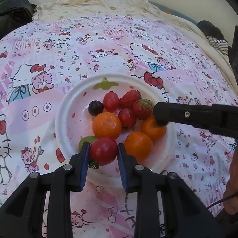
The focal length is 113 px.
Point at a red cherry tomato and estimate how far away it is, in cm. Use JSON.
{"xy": [103, 150], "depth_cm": 10.3}
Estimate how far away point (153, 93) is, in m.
0.203
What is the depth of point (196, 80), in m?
0.240
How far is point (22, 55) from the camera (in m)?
0.227
